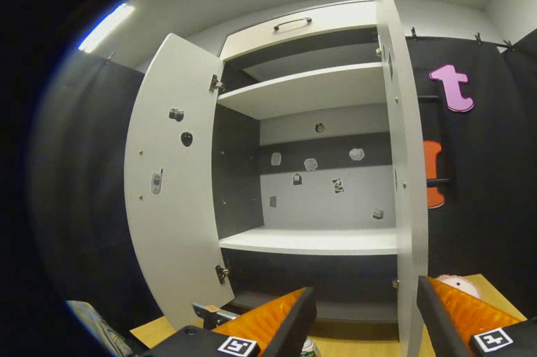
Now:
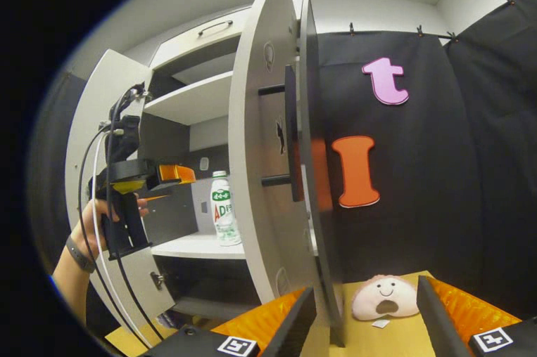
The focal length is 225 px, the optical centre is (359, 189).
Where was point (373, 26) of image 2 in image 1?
[433, 31]
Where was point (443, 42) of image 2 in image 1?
[501, 51]
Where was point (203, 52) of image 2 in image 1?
[278, 48]
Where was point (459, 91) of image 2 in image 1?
[519, 101]
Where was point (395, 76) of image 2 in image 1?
[461, 83]
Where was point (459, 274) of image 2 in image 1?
[508, 280]
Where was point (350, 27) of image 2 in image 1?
[412, 31]
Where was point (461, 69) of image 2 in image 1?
[520, 80]
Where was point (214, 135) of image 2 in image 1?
[284, 132]
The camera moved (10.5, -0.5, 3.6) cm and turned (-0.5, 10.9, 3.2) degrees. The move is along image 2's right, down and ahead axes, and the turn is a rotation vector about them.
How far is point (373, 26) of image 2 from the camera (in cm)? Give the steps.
In image 1: (433, 31)
Lens distortion: too large to triangulate
Depth by eye ≈ 95.5 cm
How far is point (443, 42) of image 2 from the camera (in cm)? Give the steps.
In image 1: (501, 51)
Lens distortion: too large to triangulate
Depth by eye ≈ 95.5 cm
